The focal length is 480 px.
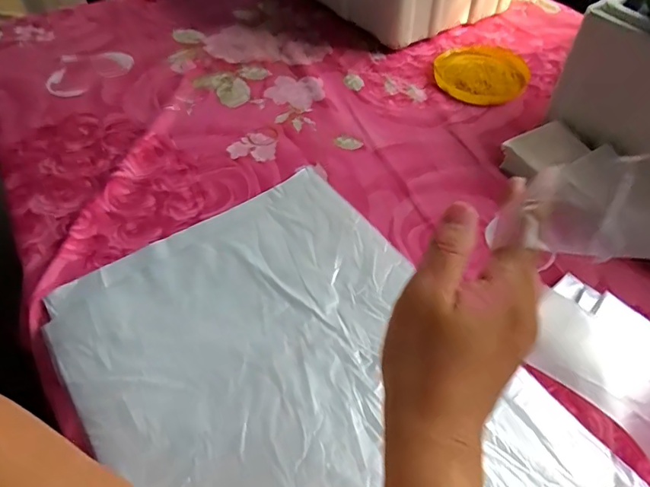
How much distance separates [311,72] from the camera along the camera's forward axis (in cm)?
71.7

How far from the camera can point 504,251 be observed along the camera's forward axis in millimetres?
222

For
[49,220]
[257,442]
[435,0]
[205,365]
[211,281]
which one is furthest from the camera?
[435,0]

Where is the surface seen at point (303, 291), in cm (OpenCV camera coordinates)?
(-2.1, 4.6, 45.6)

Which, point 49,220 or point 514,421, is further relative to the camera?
point 49,220

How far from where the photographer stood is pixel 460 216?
227mm

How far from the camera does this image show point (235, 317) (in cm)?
43.3

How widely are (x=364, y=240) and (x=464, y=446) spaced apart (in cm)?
32.1

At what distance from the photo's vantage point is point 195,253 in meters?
0.484

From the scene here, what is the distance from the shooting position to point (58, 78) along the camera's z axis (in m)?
0.700

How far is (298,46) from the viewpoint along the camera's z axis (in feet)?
2.353

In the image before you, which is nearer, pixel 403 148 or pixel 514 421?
pixel 514 421

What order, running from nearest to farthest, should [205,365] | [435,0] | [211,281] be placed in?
[205,365] < [211,281] < [435,0]

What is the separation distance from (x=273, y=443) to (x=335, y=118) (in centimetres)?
40.7

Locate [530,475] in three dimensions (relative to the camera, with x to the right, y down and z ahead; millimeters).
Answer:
(152, 171, 353)

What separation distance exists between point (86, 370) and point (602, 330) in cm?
44.1

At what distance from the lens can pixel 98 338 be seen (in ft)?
1.403

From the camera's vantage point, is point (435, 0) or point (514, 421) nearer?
point (514, 421)

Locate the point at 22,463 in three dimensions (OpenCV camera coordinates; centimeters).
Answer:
(-16.6, 12.1, 26.2)

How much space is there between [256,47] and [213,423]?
2.067 ft

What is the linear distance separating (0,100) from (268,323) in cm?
60.6

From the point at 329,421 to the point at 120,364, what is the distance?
0.186 metres

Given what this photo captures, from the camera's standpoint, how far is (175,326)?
42.9cm
